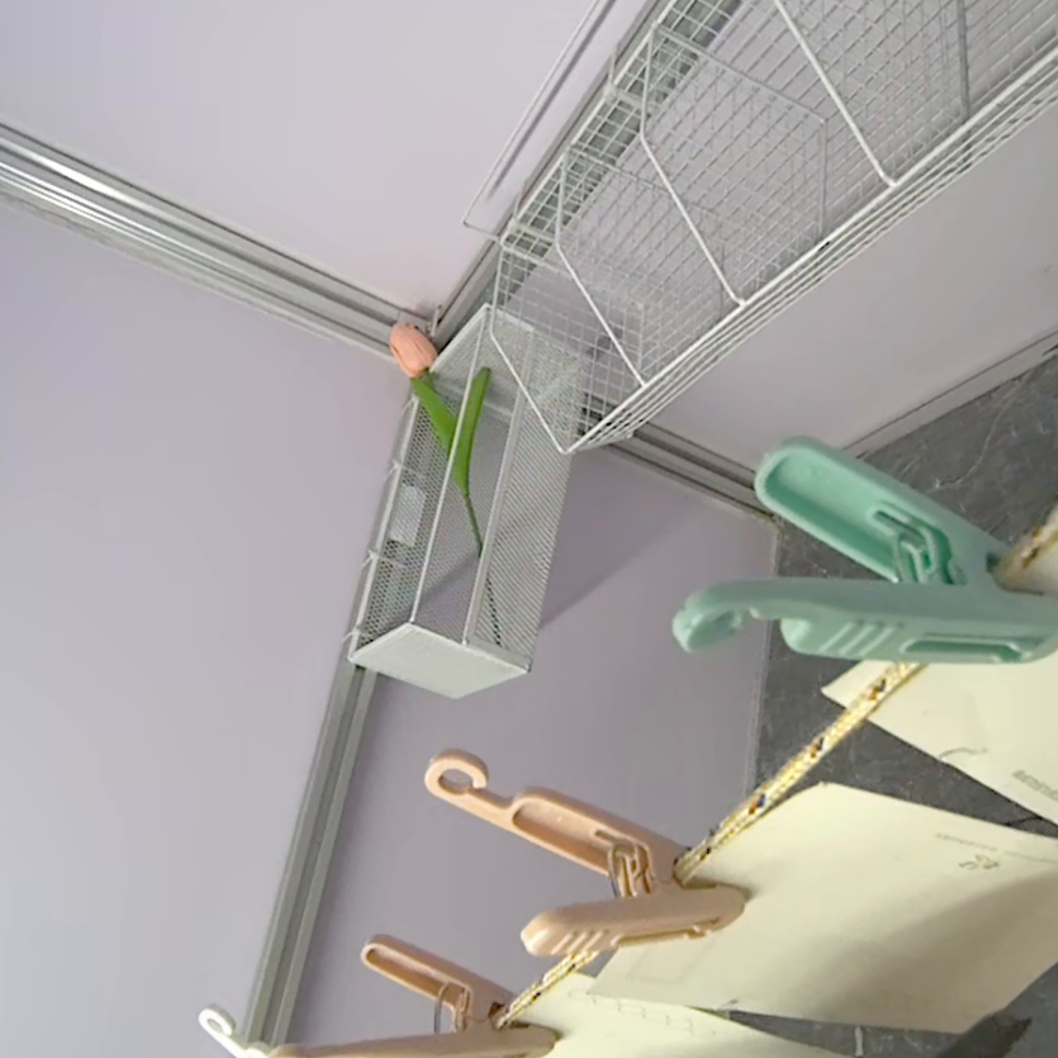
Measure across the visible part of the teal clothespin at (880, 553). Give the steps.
Real size ≈ 2.9 cm
Endpoints: (875, 658), (884, 475)
Apparent size = √((884 − 875)² + (658 − 475)²) = 183 px
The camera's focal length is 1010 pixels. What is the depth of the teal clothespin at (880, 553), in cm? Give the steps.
Distance from the camera = focal length × real size ÷ apparent size = 1010 × 2.9 ÷ 183 = 16.0 cm
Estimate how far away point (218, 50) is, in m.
0.68
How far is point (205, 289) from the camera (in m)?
0.88
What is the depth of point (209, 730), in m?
0.80
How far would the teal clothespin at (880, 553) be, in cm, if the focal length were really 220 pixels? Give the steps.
Distance from the camera = focal length × real size ÷ apparent size = 220 × 2.9 ÷ 183 = 3.5 cm
